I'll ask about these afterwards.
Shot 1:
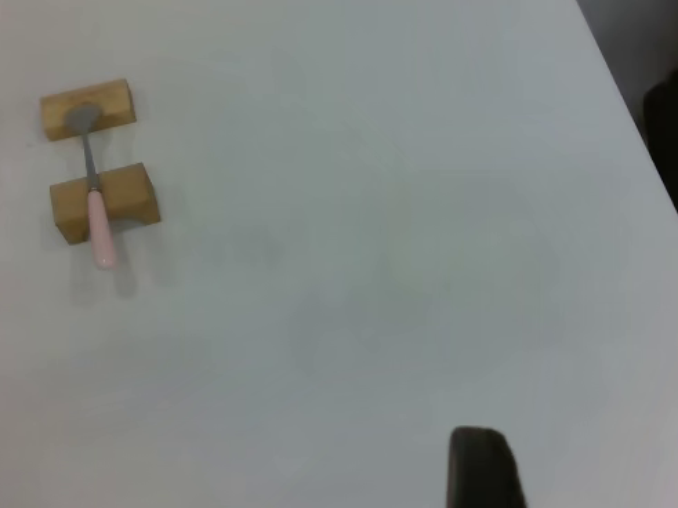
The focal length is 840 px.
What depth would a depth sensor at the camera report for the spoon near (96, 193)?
Looks like 521 mm.
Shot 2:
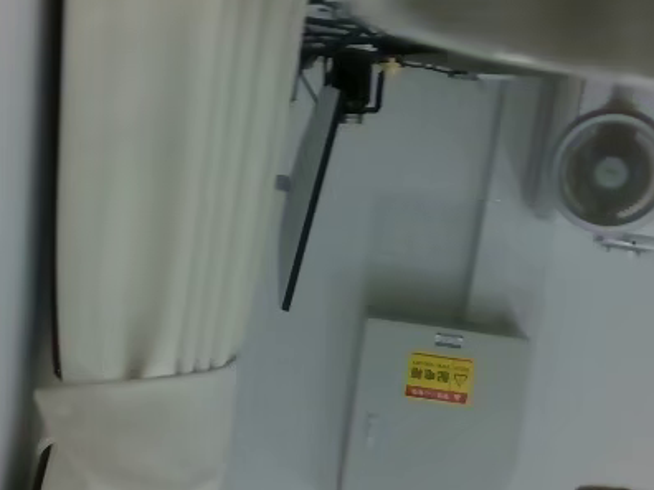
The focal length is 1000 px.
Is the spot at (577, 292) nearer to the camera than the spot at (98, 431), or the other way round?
Looks like the spot at (98, 431).
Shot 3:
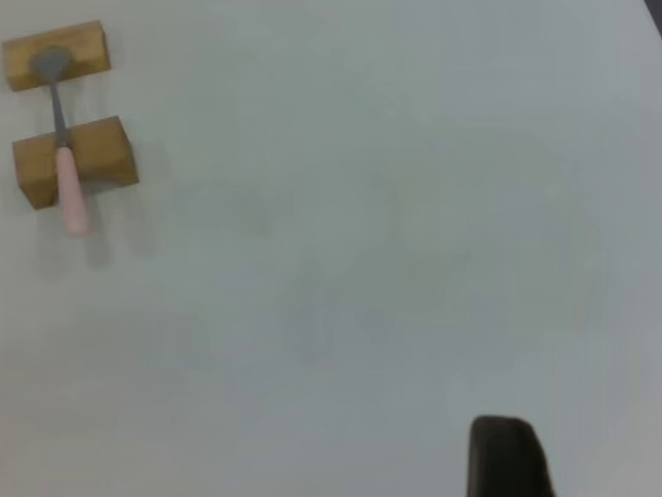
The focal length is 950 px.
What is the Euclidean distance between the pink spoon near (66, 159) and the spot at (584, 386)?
About 298 mm apart.
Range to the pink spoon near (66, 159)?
520 mm, roughly.
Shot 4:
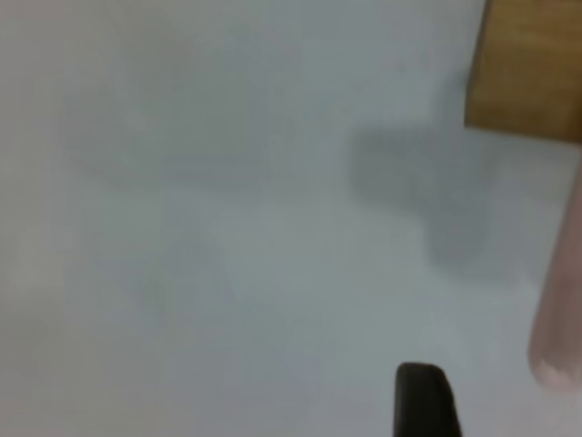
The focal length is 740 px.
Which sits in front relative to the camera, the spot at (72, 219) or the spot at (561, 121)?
The spot at (561, 121) is nearer.
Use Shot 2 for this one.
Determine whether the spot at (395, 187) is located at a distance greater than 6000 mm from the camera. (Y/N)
N
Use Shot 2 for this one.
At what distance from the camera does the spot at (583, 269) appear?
It's roughly 2668 mm from the lens.
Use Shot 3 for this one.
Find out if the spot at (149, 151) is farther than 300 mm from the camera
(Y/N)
Y
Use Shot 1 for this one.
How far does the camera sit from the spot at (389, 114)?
590 mm from the camera.
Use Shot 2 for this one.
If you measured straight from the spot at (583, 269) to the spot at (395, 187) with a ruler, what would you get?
About 535 mm, straight-line.
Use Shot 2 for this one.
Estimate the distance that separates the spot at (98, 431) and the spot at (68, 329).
approx 84 mm
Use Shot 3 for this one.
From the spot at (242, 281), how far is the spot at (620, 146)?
Somewhere around 230 mm.
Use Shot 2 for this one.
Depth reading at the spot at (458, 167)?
About 2660 mm.
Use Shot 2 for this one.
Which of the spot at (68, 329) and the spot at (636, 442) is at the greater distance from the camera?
Probably the spot at (636, 442).
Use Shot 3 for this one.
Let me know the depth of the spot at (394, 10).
Estimated at 606 mm.
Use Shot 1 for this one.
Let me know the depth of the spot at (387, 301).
The spot at (387, 301) sits about 518 mm away.
